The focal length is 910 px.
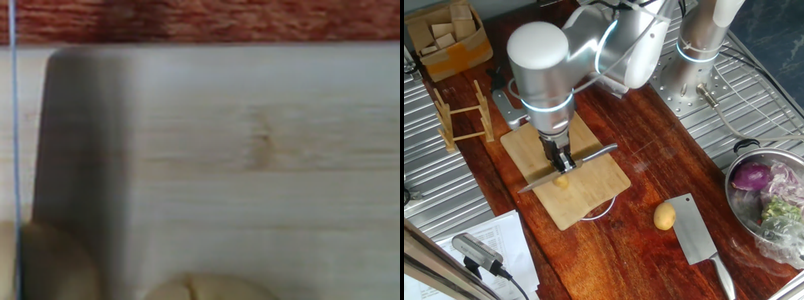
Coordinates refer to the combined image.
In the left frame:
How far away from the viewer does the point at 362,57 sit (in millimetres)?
299

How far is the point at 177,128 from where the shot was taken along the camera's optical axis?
294 mm

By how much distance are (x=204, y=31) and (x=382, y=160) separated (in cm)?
6.9

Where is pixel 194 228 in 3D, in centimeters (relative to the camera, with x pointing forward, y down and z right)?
(30.1, 2.5, -0.2)

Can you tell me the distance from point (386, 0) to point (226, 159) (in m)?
0.075

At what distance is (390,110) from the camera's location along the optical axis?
0.303 m

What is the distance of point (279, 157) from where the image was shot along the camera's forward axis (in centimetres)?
30.0

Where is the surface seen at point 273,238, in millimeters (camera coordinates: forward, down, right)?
(305, 28, 23)

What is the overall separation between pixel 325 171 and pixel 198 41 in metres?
0.058

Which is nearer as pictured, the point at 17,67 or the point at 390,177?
the point at 17,67

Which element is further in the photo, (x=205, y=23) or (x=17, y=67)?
(x=205, y=23)

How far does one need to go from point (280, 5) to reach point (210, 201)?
2.72 inches

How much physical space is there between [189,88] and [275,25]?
1.56 inches

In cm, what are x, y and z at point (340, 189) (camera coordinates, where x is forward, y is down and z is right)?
(30.5, 1.2, 4.3)

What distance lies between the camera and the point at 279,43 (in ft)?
1.021

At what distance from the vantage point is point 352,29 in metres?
0.314

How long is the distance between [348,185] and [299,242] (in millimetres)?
24

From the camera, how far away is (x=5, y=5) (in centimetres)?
29.4

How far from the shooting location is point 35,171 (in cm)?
29.0

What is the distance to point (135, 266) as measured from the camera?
0.301 meters
